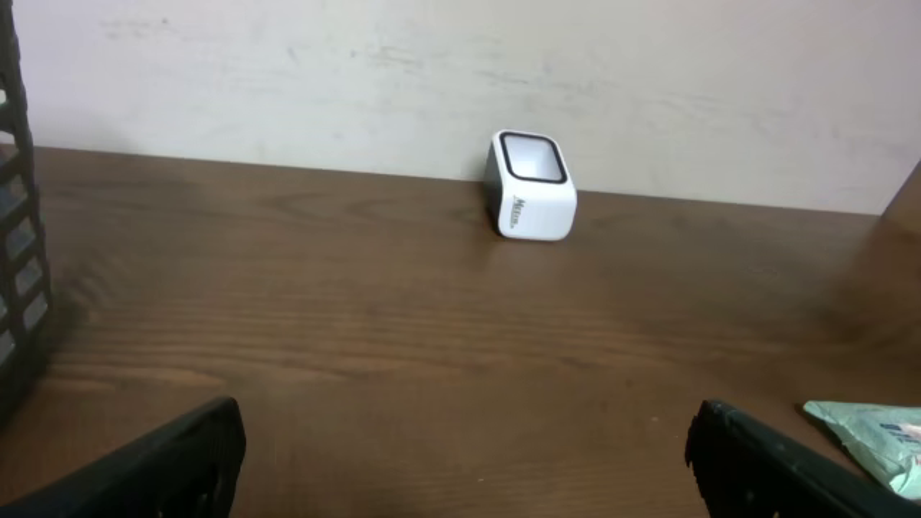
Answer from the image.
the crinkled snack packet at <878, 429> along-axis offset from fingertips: 18.0 cm
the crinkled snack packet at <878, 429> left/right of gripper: Right
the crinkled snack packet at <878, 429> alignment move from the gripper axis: 30.4 cm right, 18.9 cm down
